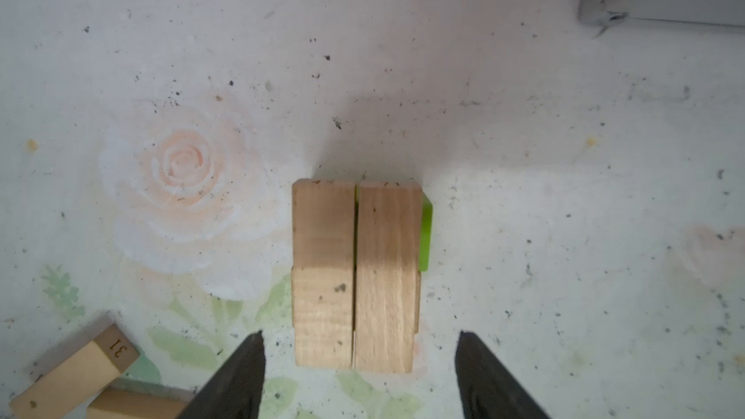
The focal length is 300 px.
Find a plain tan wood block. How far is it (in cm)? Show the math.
Location: (107, 355)
Endpoints: (61, 363), (87, 398)
Span in pixels = sqrt((87 - 61)^2 + (398 - 363)^2) = 44 px
Real span: about 2.4 cm
Distance from the camera = focal length * real span / span in pixels = 300 * 2.4 / 44 = 16.4 cm
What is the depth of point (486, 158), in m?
0.154
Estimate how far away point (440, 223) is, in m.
0.161
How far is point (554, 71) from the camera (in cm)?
14.5
